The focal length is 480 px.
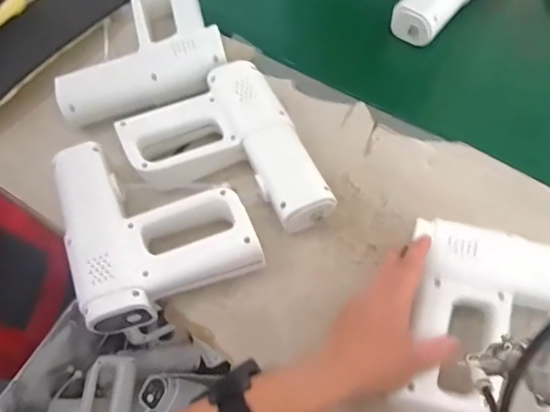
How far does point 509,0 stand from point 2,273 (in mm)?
1049

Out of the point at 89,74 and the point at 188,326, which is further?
the point at 89,74

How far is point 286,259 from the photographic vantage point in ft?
1.699

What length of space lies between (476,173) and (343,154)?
0.153 metres

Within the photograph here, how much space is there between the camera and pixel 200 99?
1.851 ft

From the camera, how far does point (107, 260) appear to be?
46.1 cm

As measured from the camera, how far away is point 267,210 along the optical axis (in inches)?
21.45

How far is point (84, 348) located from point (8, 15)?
0.618 metres

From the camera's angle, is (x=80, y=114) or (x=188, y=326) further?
(x=80, y=114)

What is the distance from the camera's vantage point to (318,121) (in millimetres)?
594

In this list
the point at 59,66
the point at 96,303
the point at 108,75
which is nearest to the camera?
the point at 96,303

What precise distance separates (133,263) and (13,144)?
317 mm

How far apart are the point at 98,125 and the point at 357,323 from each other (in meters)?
0.407

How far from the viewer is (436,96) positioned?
0.848 metres

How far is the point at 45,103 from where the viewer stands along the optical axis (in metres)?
0.659

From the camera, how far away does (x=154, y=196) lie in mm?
565

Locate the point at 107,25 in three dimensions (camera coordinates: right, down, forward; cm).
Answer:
(-23.4, -25.1, 68.5)

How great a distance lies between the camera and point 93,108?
584 mm

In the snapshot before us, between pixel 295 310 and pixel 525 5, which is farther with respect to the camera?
pixel 525 5

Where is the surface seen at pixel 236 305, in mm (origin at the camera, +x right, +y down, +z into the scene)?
(-40, 104, 491)

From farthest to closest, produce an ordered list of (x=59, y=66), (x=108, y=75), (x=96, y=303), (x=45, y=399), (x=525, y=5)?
(x=45, y=399), (x=525, y=5), (x=59, y=66), (x=108, y=75), (x=96, y=303)

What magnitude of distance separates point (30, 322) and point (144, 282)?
781 millimetres

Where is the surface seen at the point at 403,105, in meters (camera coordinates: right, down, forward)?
(0.229, -0.177, 0.854)
